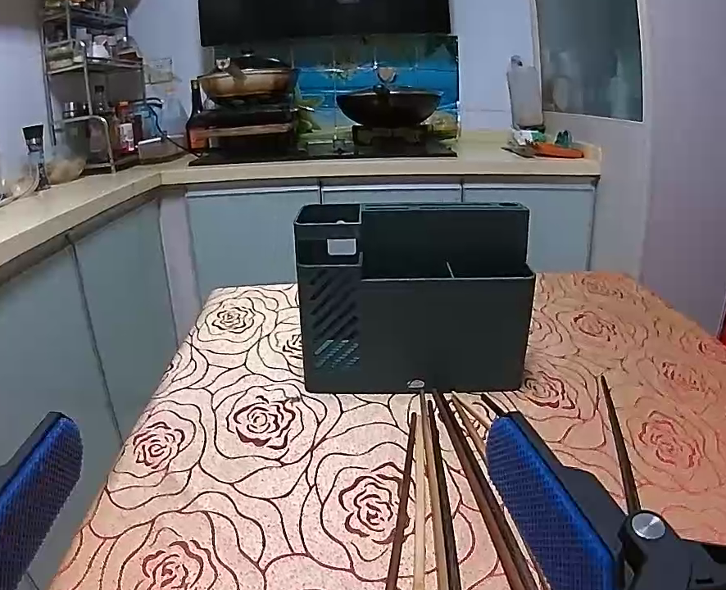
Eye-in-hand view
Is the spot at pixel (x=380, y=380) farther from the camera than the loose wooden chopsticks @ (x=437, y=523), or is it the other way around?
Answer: the spot at pixel (x=380, y=380)
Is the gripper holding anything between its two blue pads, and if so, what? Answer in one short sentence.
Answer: No, there is nothing held between the gripper's two blue pads.
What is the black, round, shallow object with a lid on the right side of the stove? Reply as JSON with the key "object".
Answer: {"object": "wok"}
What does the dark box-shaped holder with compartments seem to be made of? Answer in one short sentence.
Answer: It seems to be made of plastic.
